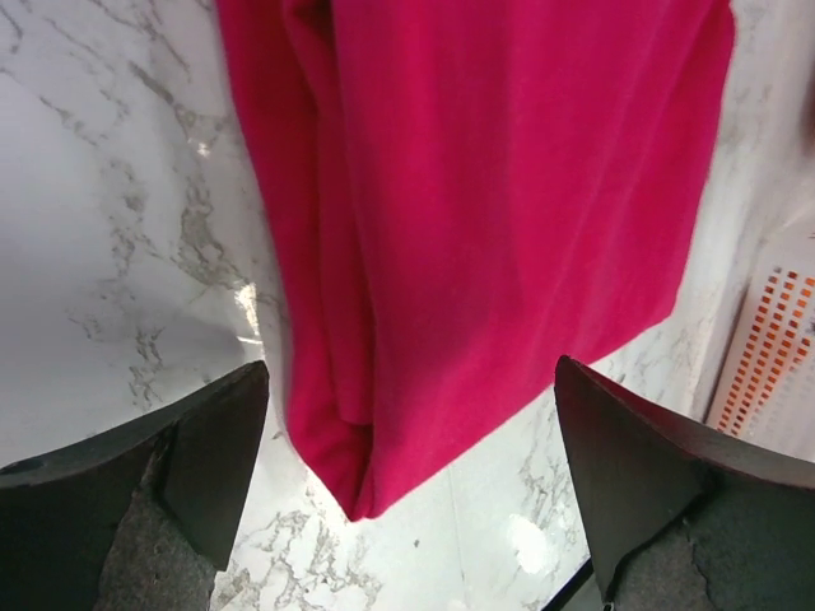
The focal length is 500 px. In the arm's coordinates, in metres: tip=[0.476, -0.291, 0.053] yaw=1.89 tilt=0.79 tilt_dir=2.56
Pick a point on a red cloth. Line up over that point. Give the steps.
Red cloth: pixel (481, 168)
Where the gripper would land: (409, 370)
Gap right in the image ≈ 0.019 m
Gap up in the image ≈ 0.058 m
Image right, in the arm's axes = (cos(yaw), sin(yaw)) = (cos(1.89), sin(1.89)) = (-0.314, 0.949)
Image up, in the arm's axes = (-sin(yaw), cos(yaw)) = (-0.949, -0.314)
Move = gap right * image right + gap up * image up = 0.019 * (-0.314, 0.949) + 0.058 * (-0.949, -0.314) = (-0.061, 0.000) m
Goal = tip + move = (0.476, -0.291) + (-0.061, 0.000) = (0.415, -0.291) m
Length of the move = sqrt((-0.061)^2 + 0.000^2) = 0.061 m
Lined up before moving (within 0.02 m)? 0.061 >= 0.02, so no
